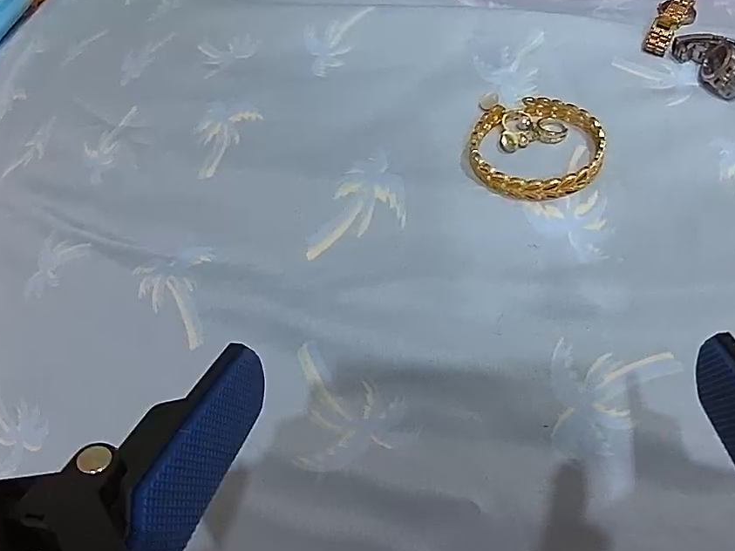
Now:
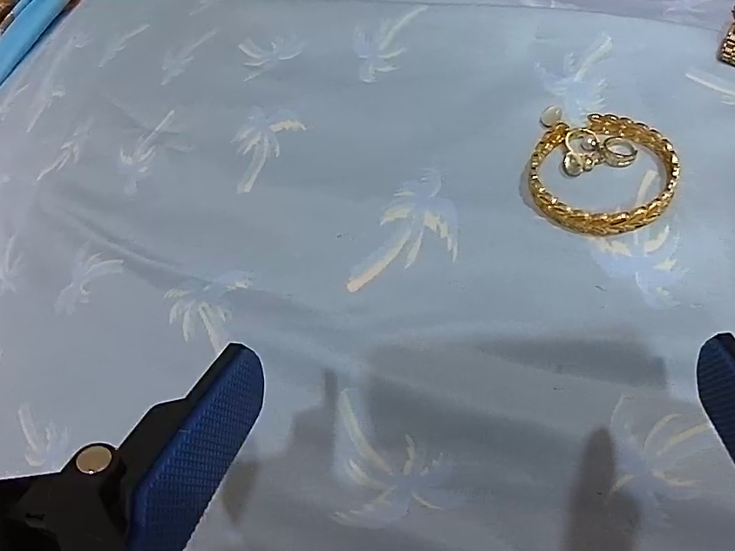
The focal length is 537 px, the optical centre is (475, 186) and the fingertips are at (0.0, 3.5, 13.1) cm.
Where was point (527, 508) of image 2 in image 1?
[477, 443]
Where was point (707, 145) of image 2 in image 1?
[632, 122]
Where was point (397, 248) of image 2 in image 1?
[350, 219]
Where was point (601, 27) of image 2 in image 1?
[534, 24]
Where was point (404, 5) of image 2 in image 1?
[353, 7]
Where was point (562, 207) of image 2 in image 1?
[500, 176]
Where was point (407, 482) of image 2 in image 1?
[365, 426]
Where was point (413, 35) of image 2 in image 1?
[361, 34]
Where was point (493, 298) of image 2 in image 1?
[438, 258]
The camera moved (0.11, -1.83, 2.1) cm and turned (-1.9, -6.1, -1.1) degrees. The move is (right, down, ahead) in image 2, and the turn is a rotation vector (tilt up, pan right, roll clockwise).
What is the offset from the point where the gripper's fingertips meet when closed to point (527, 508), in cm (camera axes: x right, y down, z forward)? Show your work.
Match in image 1: (477, 443)
Lens distortion: too large to triangulate
Estimated depth ~ 13.7 cm
Right of the camera ~ 1.5 cm
Down from the camera ~ 9.5 cm
Offset = (right, down, depth) - fingertips = (1.5, 9.5, 13.7) - (0.0, 3.5, 13.1) = (1.5, 6.0, 0.6) cm
If I closed now, would that point be between the fingertips? no
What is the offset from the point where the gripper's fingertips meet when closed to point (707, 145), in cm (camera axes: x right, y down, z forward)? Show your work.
Match in image 1: (632, 122)
Lens distortion: large, but it has little effect on this depth
Without the rotation = (632, 122) rotated by (1.9, 6.1, 1.1) degrees = (699, 105)
Shift in y = 105 - 145 = -40 px
Pixels from centre = 105 - 186 = -81 px
Depth = (focal length * move down - pixels from centre * move ahead) / shift = (537 * (-1.83) - (-81) * 2.1) / (-40) = (-982.71 - (-170.1)) / (-40) = -812.61 / (-40) = 20.3 cm
Right of the camera ~ 9.4 cm
Down from the camera ~ -1.7 cm
Offset = (right, down, depth) - fingertips = (9.4, -1.7, 20.3) - (0.0, 3.5, 13.1) = (9.4, -5.2, 7.2) cm
If I closed now, would that point be between the fingertips? no
